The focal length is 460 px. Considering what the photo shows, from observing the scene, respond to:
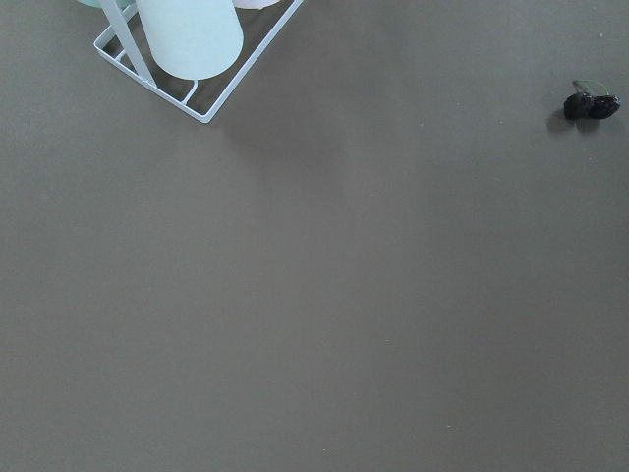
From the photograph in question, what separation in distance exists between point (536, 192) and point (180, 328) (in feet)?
1.210

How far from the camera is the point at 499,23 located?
496mm

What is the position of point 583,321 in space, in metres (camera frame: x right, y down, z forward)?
(0.256, 0.079, 0.436)

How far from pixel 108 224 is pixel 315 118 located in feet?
0.732

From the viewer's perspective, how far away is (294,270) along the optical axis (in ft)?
1.399

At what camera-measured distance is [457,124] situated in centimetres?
46.8

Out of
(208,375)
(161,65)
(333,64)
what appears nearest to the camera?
(161,65)

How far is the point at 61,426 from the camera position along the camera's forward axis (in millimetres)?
386

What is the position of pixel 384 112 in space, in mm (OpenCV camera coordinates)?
(71, -128, 465)

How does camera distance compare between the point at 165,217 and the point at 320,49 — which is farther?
the point at 320,49

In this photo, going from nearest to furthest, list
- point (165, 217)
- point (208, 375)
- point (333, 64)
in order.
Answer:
point (208, 375) < point (165, 217) < point (333, 64)

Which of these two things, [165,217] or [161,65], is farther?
[165,217]

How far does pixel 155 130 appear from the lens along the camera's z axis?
0.445 meters

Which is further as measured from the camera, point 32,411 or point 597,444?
point 597,444

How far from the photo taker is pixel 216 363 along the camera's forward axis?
405mm

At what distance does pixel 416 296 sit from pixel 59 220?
0.338 metres

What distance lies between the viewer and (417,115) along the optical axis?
0.467 meters

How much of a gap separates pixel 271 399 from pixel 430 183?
0.254 meters

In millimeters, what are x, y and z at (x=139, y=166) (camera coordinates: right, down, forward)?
(-168, -69, 436)

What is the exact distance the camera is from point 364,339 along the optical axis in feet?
1.371

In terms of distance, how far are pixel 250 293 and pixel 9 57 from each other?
336 mm

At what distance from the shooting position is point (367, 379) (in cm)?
41.1

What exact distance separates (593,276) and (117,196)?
1.521ft
